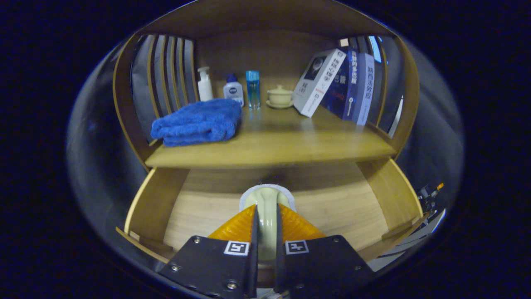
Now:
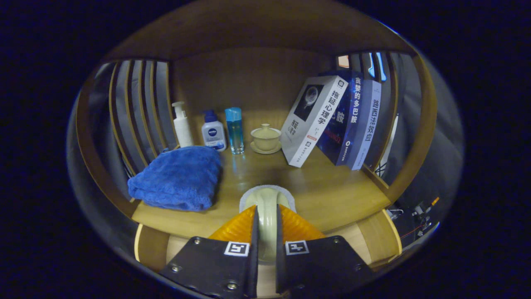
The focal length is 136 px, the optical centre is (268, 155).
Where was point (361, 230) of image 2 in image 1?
[372, 186]
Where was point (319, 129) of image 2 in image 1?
[325, 85]
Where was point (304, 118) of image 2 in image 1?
[312, 79]
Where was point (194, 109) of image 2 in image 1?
[216, 75]
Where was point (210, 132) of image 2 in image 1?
[230, 90]
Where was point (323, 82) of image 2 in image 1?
[326, 54]
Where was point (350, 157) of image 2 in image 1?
[354, 112]
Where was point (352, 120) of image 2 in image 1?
[352, 81]
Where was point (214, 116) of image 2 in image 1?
[235, 78]
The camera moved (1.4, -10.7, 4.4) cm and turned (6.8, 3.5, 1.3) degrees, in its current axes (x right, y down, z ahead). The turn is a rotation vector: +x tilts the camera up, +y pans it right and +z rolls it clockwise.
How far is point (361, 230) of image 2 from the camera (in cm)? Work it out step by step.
Same point in image 1: (372, 186)
Lens distortion: too large to triangulate
Depth by eye ≈ 23.1 cm
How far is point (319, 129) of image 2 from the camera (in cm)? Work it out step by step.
Same point in image 1: (325, 85)
Lens distortion: too large to triangulate
Depth by eye ≈ 26.4 cm
